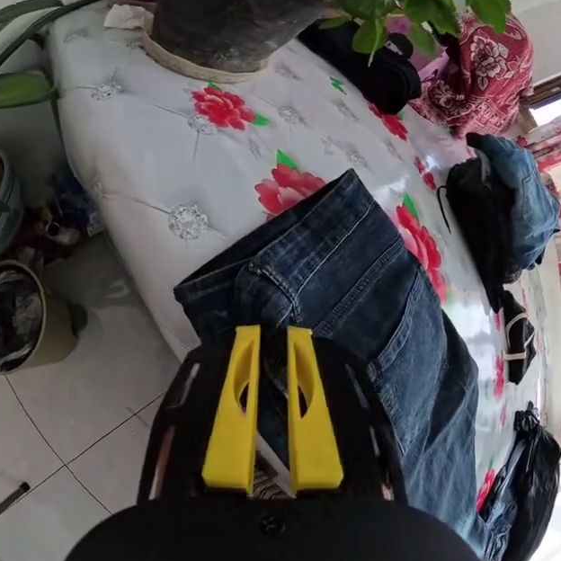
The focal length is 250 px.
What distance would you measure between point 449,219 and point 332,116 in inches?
14.54

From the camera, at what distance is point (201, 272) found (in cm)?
20.4

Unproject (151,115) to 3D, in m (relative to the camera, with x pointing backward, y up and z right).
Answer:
(-0.227, 0.185, -0.136)

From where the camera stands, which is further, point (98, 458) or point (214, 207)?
point (98, 458)

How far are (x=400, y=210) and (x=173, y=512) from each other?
0.470 metres

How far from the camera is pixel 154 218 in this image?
0.208 metres

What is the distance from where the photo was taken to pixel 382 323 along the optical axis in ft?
0.787

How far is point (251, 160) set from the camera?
27.4 cm

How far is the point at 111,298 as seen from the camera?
904 mm

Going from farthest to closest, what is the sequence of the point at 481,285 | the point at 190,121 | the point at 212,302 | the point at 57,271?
the point at 57,271 → the point at 481,285 → the point at 190,121 → the point at 212,302

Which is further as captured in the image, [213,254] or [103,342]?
[103,342]

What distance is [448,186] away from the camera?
58.4 centimetres

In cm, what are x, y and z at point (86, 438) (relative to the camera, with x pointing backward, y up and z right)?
(-67.0, -56.8, -76.1)

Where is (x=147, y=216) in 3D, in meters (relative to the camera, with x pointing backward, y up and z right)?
(-0.208, 0.061, -0.117)

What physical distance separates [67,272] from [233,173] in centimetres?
100.1

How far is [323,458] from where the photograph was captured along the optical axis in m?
0.058

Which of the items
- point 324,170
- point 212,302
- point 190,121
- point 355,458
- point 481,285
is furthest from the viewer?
point 481,285

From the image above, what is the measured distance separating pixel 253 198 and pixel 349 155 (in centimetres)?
21.5

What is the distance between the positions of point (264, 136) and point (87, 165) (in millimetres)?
211

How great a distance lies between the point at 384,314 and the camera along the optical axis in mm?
246

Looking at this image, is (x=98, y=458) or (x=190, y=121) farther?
(x=98, y=458)

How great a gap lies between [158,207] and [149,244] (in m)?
0.034

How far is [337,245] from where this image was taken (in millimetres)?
258
